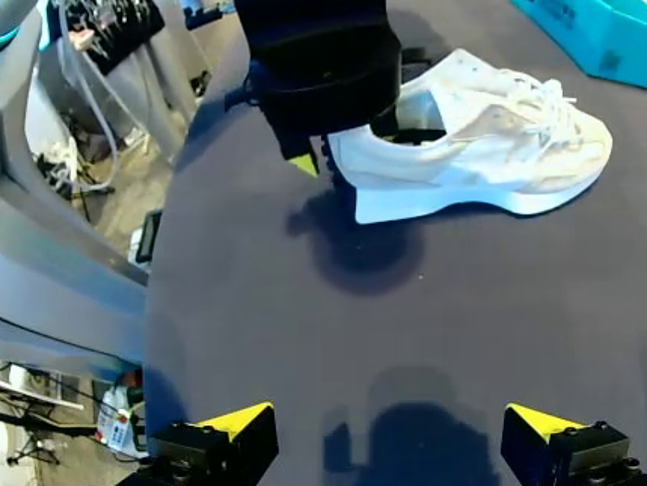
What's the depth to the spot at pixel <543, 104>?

roughly 21.1 centimeters

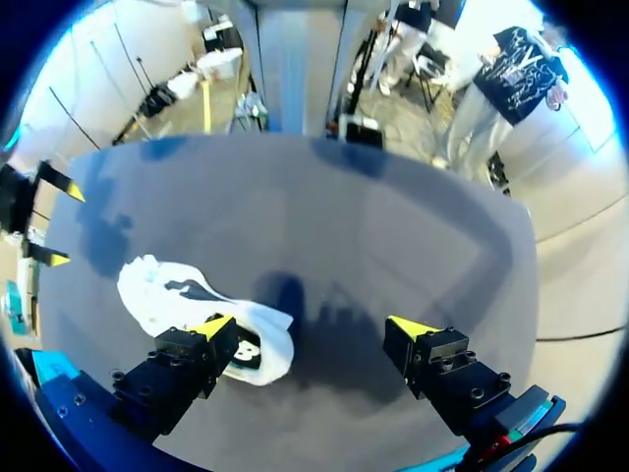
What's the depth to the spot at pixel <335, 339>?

roughly 26.8 centimeters

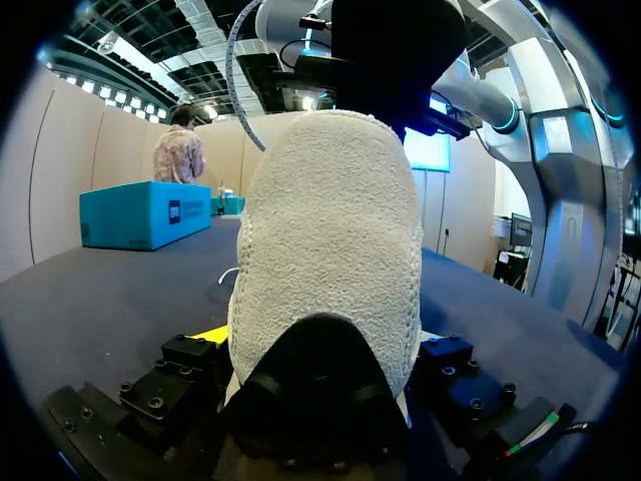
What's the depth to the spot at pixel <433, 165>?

roughly 136.2 centimeters

